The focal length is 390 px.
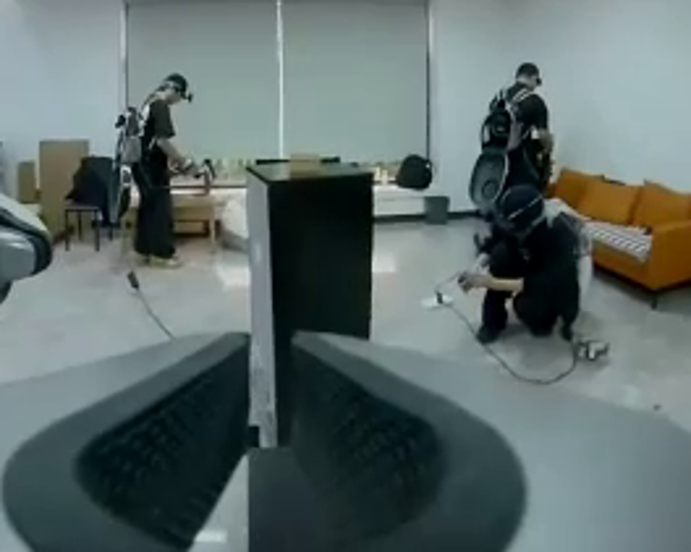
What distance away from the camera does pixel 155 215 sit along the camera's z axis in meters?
2.909

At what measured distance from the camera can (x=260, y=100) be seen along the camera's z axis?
3795 mm

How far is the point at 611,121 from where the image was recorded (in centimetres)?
303.8

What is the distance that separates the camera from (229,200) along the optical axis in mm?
3735

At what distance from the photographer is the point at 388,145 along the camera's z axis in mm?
4286

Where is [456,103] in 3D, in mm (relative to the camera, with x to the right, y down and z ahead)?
(1296, -1835, 4080)

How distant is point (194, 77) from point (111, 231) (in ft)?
6.047

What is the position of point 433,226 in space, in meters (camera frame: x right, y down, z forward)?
(0.952, -0.510, 4.313)

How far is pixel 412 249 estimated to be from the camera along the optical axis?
3647 mm

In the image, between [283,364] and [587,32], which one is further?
[587,32]

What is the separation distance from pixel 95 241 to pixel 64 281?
0.790 metres

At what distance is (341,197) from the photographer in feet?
3.976

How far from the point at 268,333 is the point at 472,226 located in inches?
134.77

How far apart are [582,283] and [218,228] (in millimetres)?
2997

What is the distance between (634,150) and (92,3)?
5328 millimetres

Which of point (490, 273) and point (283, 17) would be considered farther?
point (283, 17)

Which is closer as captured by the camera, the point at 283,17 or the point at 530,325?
the point at 530,325

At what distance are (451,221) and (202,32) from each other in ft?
11.278

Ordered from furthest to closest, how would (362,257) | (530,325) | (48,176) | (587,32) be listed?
(48,176) → (587,32) → (530,325) → (362,257)

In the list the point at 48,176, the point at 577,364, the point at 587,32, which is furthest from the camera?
the point at 48,176

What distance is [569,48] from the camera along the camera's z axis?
3.215 m

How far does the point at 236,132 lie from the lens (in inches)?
152.47

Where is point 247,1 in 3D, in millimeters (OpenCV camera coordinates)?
(-969, -2825, 3322)
